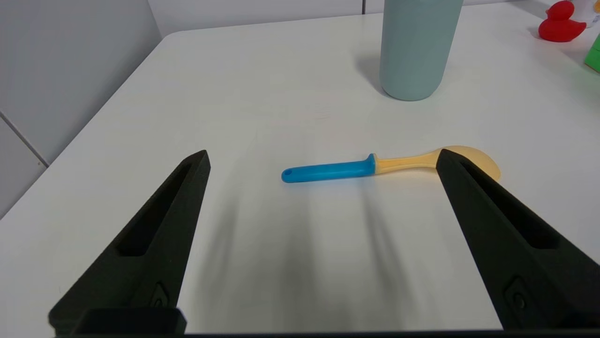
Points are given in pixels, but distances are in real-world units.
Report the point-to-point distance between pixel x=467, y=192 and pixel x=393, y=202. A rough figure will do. 128 millimetres
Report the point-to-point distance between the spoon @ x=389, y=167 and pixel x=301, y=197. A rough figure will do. 75 millimetres
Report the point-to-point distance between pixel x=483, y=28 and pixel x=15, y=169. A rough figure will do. 608 millimetres
